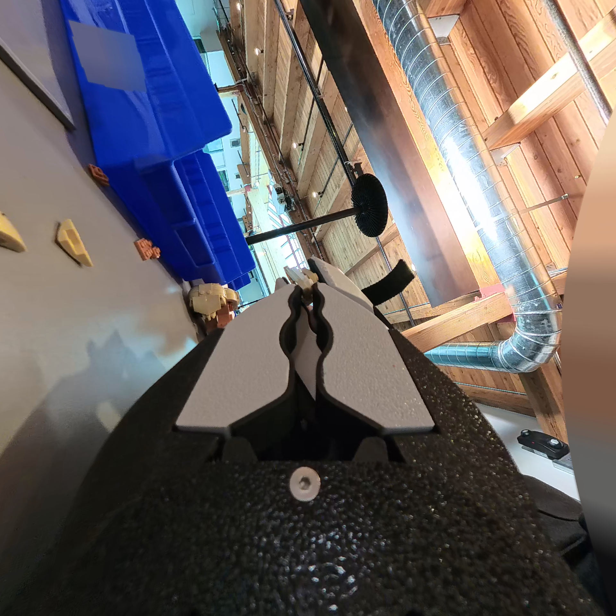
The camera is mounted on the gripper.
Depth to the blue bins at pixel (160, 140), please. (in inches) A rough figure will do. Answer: 8 in
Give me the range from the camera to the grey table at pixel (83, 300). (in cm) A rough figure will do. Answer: 11 cm
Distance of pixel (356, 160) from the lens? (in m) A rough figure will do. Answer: 4.01 m
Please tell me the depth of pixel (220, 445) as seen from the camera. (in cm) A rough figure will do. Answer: 6 cm
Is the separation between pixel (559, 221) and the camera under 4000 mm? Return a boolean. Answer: True
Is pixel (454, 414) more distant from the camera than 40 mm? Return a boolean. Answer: True
